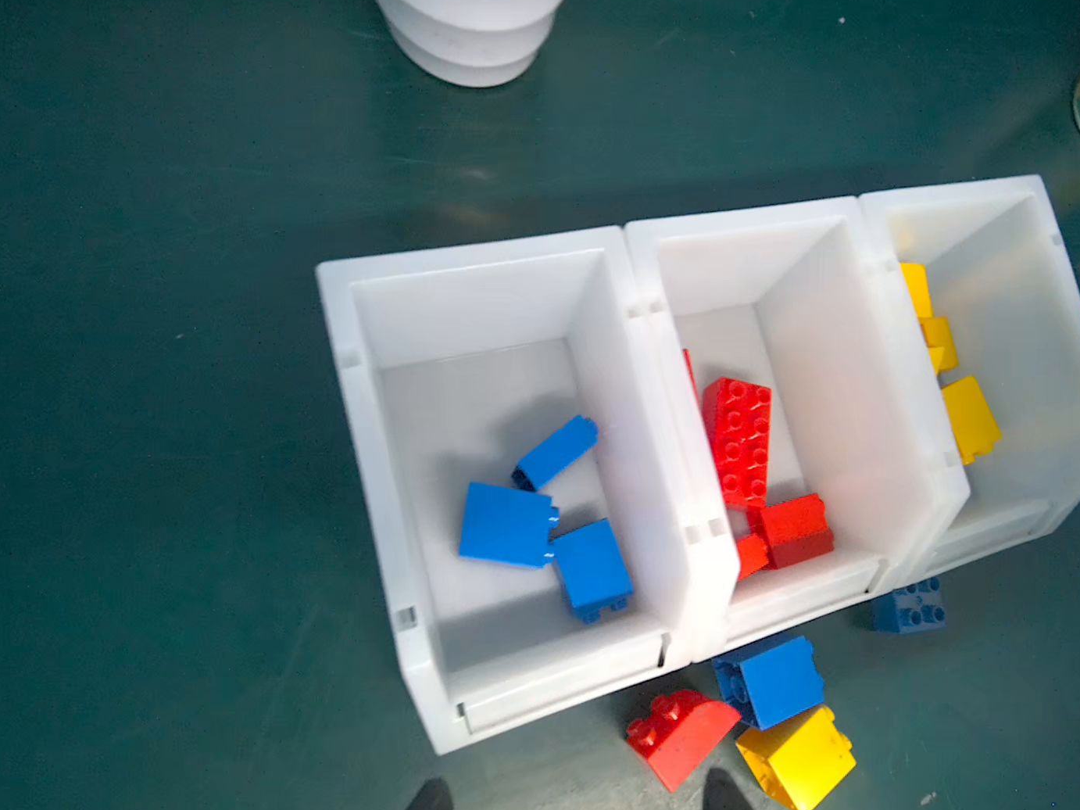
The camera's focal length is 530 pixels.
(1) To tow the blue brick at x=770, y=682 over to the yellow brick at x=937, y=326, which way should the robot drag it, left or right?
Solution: right
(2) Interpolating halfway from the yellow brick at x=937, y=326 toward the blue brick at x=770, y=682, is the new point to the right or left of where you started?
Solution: left
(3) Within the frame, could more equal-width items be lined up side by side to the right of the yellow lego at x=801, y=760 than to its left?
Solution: no
